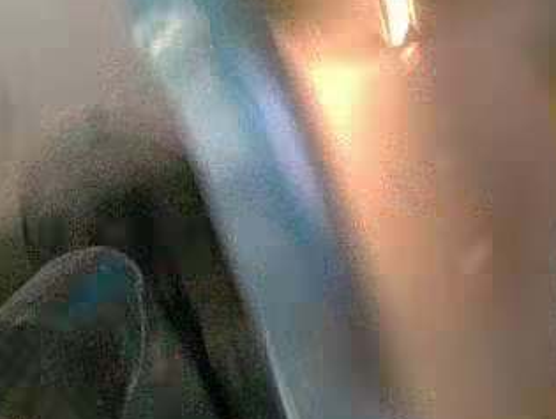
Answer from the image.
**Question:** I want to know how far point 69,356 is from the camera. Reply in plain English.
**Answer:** Maybe 3.0 inches.

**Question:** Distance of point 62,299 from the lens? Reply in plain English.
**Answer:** It's 3.3 inches away.

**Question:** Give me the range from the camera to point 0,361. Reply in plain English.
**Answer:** Its depth is about 2.7 inches.

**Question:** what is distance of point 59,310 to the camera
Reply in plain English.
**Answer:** Its depth is about 3.2 inches.

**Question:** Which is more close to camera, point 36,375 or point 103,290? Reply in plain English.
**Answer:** Point 36,375, by the look of it.

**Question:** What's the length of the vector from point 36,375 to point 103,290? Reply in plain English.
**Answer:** Roughly 0.8 inches.

